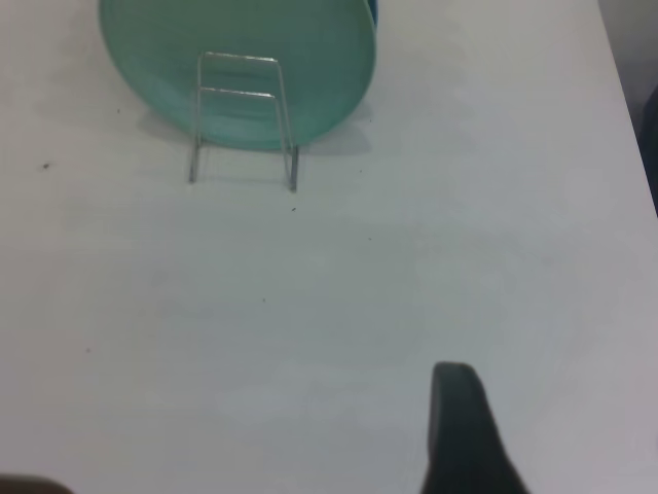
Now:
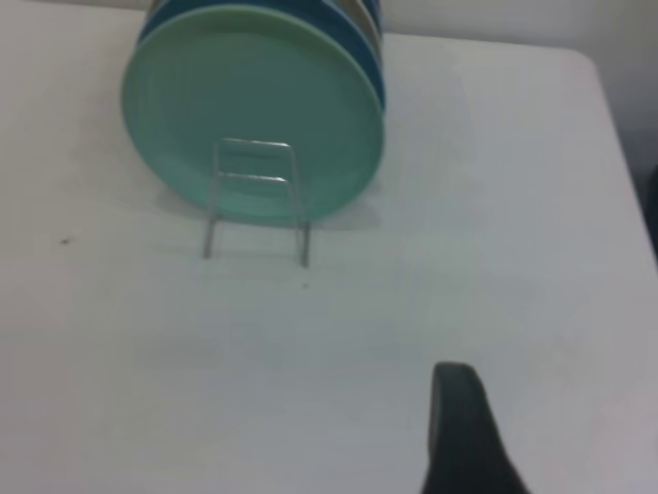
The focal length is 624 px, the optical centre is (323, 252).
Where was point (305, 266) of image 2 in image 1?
[294, 193]
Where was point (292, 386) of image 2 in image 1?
[280, 310]
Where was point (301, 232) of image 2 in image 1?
[289, 156]
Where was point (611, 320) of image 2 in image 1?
[603, 245]
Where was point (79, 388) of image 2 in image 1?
[63, 311]
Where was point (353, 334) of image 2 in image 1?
[342, 260]
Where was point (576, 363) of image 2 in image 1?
[566, 287]
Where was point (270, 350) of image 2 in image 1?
[258, 275]
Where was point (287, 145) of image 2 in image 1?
[274, 60]
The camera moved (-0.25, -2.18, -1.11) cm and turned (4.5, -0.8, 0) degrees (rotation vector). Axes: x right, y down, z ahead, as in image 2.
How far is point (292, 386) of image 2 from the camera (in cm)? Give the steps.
Same point in image 1: (280, 310)
Lens distortion: small
Without the rotation = (280, 310) rotated by (-4.5, 0.8, 0) degrees = (288, 360)
Parallax in y = 360 − 386 = -26 px
Pixels from centre = 360 − 252 = 108 px
Depth = (focal length × move down − pixels from centre × move ahead) / parallax = (624 × (-2.18) − 108 × (-1.11)) / (-26) = (-1360.32 − (-119.88)) / (-26) = -1240.44 / (-26) = 47.7 cm
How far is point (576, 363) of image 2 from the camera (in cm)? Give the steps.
Same point in image 1: (566, 287)
Lens distortion: small
Without the rotation = (566, 287) rotated by (-4.5, 0.8, 0) degrees = (578, 337)
Parallax in y = 337 − 363 = -26 px
Pixels from centre = 337 − 252 = 85 px
Depth = (focal length × move down − pixels from centre × move ahead) / parallax = (624 × (-2.18) − 85 × (-1.11)) / (-26) = (-1360.32 − (-94.35)) / (-26) = -1265.97 / (-26) = 48.7 cm
